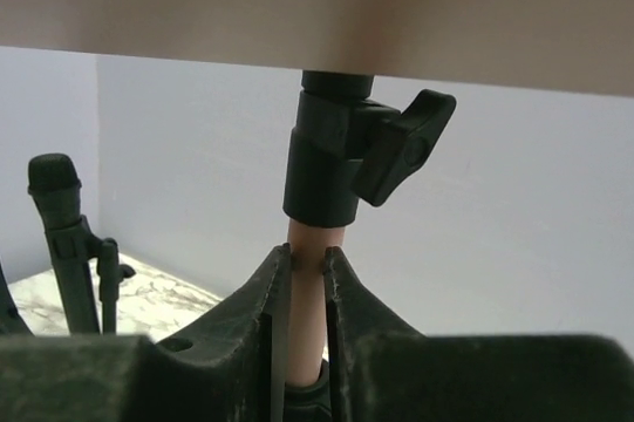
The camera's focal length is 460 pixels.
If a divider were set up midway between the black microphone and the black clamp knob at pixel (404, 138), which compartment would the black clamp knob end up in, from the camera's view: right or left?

right

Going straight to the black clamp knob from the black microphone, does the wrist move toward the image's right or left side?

right

